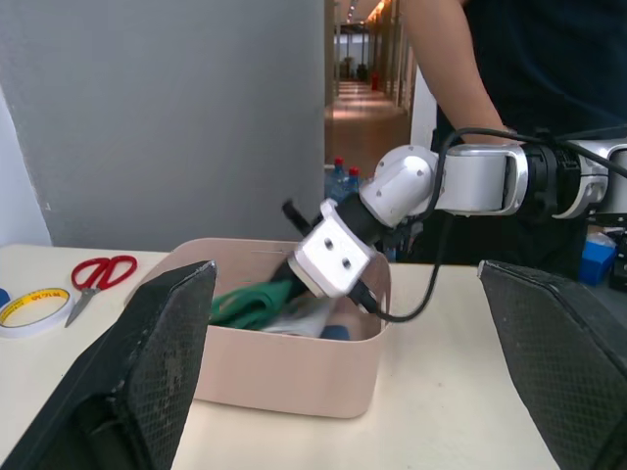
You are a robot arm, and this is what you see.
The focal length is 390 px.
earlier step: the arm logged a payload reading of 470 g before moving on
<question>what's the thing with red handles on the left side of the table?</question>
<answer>a pair of scissors</answer>
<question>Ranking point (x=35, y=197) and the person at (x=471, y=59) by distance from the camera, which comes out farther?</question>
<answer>point (x=35, y=197)</answer>
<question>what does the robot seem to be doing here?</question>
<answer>a robot arm is reaching into a container, seemingly to handle the things inside.</answer>
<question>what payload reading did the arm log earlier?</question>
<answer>470 g</answer>
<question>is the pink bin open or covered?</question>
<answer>it's open at the top.</answer>
